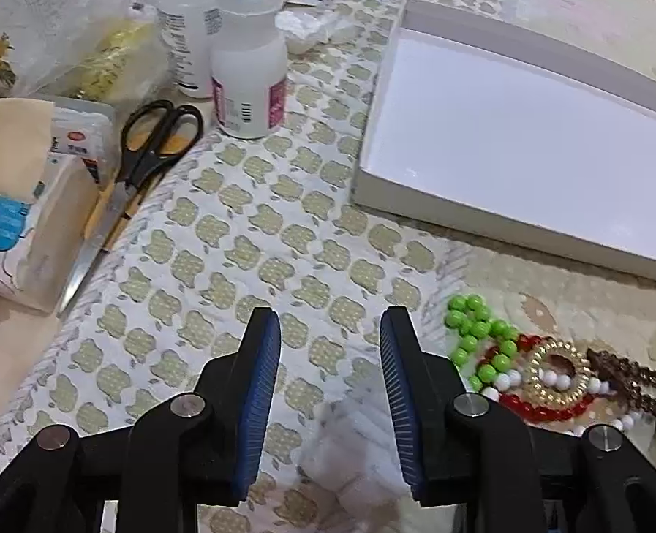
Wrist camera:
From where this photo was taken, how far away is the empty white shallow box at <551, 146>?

309 millimetres

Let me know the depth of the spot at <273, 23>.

225 millimetres

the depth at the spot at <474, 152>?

300 millimetres

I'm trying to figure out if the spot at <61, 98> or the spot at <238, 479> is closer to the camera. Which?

the spot at <238, 479>

